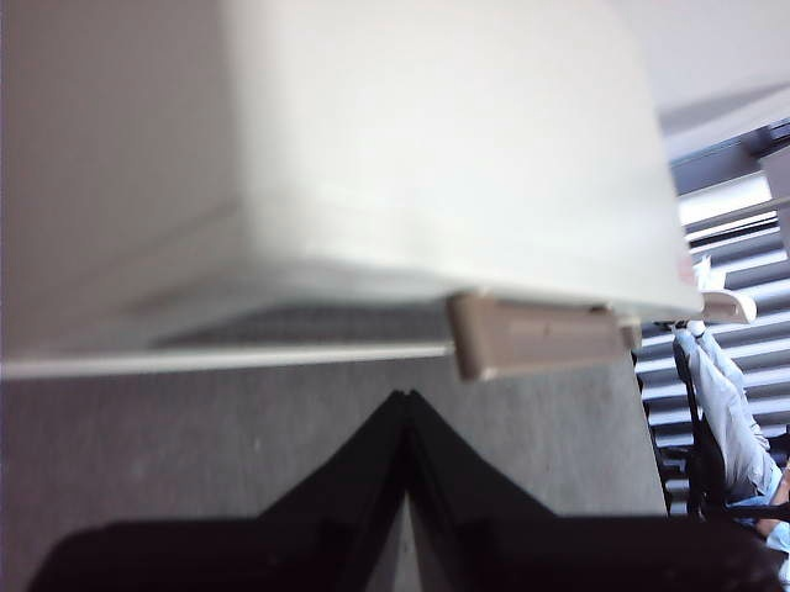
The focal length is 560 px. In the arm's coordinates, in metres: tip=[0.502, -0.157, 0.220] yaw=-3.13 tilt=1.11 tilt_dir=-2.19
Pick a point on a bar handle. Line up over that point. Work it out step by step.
Bar handle: pixel (537, 344)
Spot straight below the gripper: (54, 498)
Offset right in the picture ≈ 0.073 m
Offset up in the picture ≈ 0.042 m
Picture right, in the arm's axes = (cos(yaw), sin(yaw)) = (cos(-3.13), sin(-3.13)) = (-1.000, -0.012)
Picture up, in the arm's axes = (-sin(yaw), cos(yaw)) = (0.012, -1.000)
Move = offset right * picture right + offset up * picture up = 0.073 * (-1.000, -0.012) + 0.042 * (0.012, -1.000) = (-0.072, -0.043) m
Goal = tip + move = (0.502, -0.157) + (-0.072, -0.043) = (0.430, -0.200) m
Length of the move = sqrt((-0.072)^2 + (-0.043)^2) = 0.084 m
Lined up already (within 0.02 m)? 0.084 >= 0.02, so no
